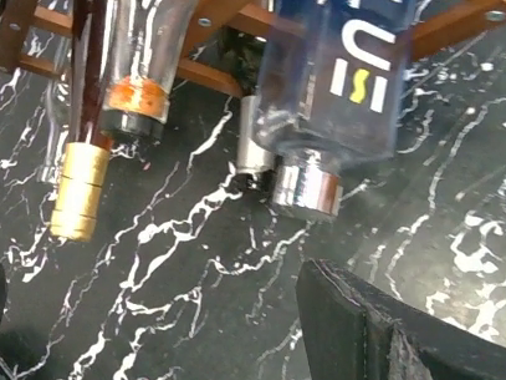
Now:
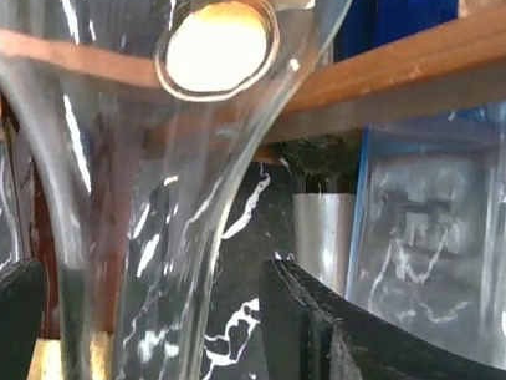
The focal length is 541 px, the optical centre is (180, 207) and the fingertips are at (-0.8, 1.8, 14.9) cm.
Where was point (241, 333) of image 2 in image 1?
[200, 217]
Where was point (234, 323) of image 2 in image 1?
[196, 211]
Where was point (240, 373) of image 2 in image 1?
[196, 245]
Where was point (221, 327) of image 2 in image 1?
[187, 214]
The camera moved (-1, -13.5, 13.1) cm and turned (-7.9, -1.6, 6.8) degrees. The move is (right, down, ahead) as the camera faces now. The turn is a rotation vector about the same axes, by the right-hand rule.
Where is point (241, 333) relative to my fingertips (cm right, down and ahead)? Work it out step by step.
Match in image 1: (200, 217)
Lens distortion: small
Corrected for the turn = (200, 217) rotated by (7.9, 1.6, -6.8) degrees = (212, 139)
Shift in y = 139 − 333 = -194 px
Pixels from centre = 139 − 207 = -68 px
Depth = (focal length × move down − pixels from centre × move ahead) ÷ shift = (541 × (-13.5) − (-68) × 13.1) ÷ (-194) = (-7303.5 − (-890.8)) ÷ (-194) = -6412.7 ÷ (-194) = 33.1 cm
Right of the camera = (x − centre x) × depth ÷ focal length = (241 − 180) × 33.1 ÷ 541 = 3.7 cm
Down from the camera = (y − centre y) × depth ÷ focal length = (333 − 207) × 33.1 ÷ 541 = 7.7 cm
From the fingertips = (right, down, depth) − fingertips = (3.7, 7.7, 33.1) − (-0.8, 1.8, 14.9) = (4.5, 5.9, 18.2) cm
Between the fingers? no
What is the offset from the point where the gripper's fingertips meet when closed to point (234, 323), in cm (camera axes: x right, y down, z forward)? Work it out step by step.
Match in image 1: (196, 211)
Lens distortion: small
Corrected for the turn = (196, 211) rotated by (7.9, 1.6, -6.8) degrees = (207, 133)
Shift in y = 133 − 323 = -190 px
Pixels from centre = 133 − 207 = -74 px
Depth = (focal length × move down − pixels from centre × move ahead) ÷ shift = (541 × (-13.5) − (-74) × 13.1) ÷ (-190) = (-7303.5 − (-969.4)) ÷ (-190) = -6334.1 ÷ (-190) = 33.3 cm
Right of the camera = (x − centre x) × depth ÷ focal length = (234 − 180) × 33.3 ÷ 541 = 3.3 cm
Down from the camera = (y − centre y) × depth ÷ focal length = (323 − 207) × 33.3 ÷ 541 = 7.1 cm
From the fingertips = (right, down, depth) − fingertips = (3.3, 7.1, 33.3) − (-0.8, 1.8, 14.9) = (4.1, 5.3, 18.4) cm
Between the fingers? no
